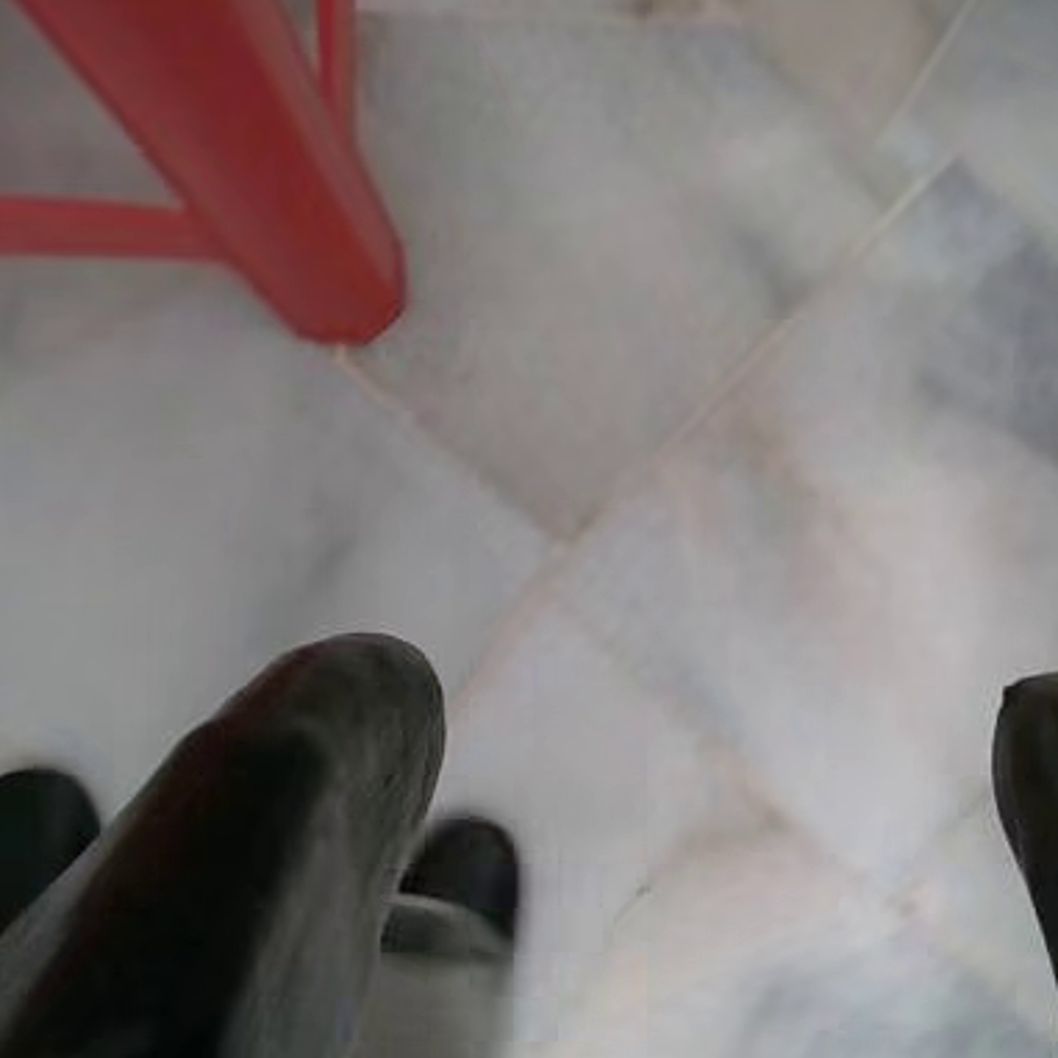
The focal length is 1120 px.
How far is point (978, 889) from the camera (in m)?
0.65
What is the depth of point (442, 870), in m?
0.60
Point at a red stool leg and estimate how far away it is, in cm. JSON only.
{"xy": [192, 56], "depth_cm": 39.0}
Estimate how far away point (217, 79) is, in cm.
40.7
